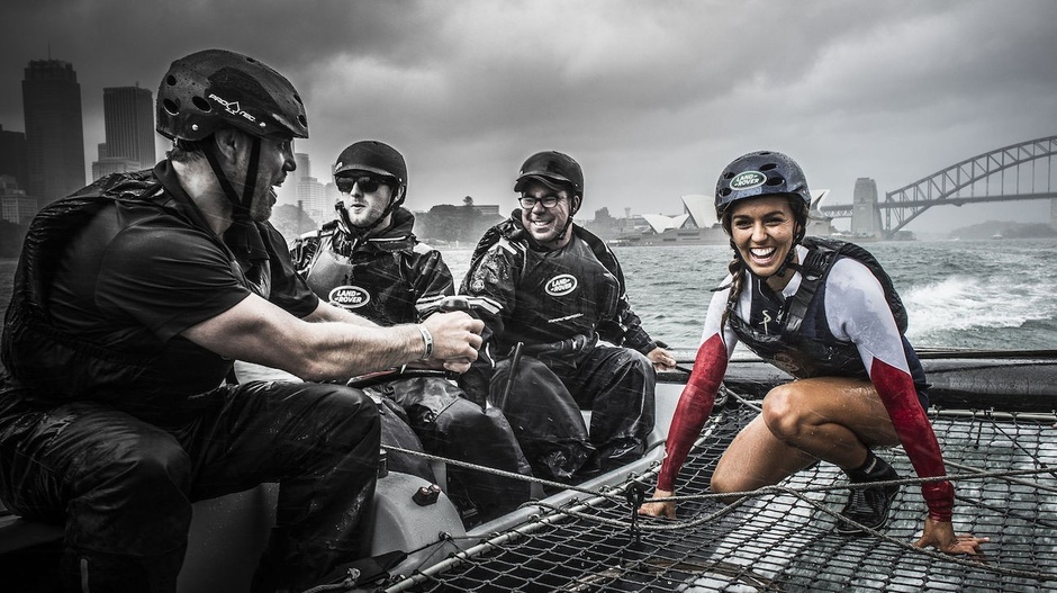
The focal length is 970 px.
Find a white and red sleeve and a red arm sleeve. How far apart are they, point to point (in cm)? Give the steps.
White and red sleeve: at (886, 371), depth ≈ 191.9 cm
Red arm sleeve: at (914, 436), depth ≈ 189.9 cm
Gap in the image plane ≈ 13.3 cm
Depth gap = 191.9 - 189.9 = 2.0 cm
Straight-line distance = √(gap in the image plane² + depth gap²) = √(13.3² + 2.0²) = 13.4 cm
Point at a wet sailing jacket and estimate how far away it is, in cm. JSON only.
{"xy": [550, 291], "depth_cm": 291.6}
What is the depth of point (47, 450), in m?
1.489
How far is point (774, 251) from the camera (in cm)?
201.4
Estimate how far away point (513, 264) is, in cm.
287.6
